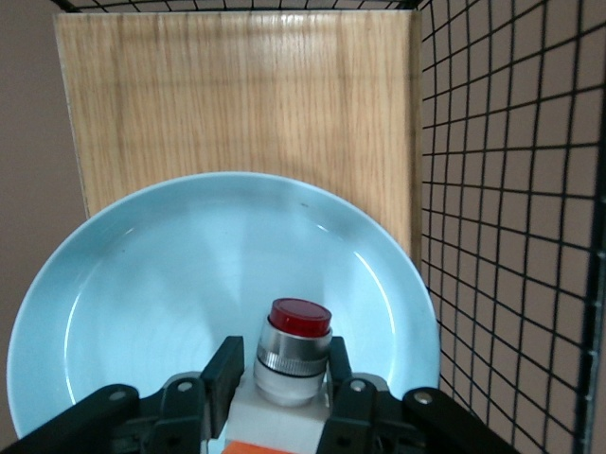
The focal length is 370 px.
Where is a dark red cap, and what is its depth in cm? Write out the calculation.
Location: (297, 317)
Edges: (271, 312), (328, 322)
Apparent size = sqrt((328 - 271)**2 + (322 - 312)**2) = 58 px
Actual size ~ 2.2 cm
Distance = focal length * actual size / apparent size = 370 * 2.2 / 58 = 14.0 cm
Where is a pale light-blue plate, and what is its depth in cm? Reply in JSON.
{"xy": [182, 265], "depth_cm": 16.3}
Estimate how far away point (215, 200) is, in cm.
15.3
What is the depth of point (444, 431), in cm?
9.4
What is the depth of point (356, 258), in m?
0.168
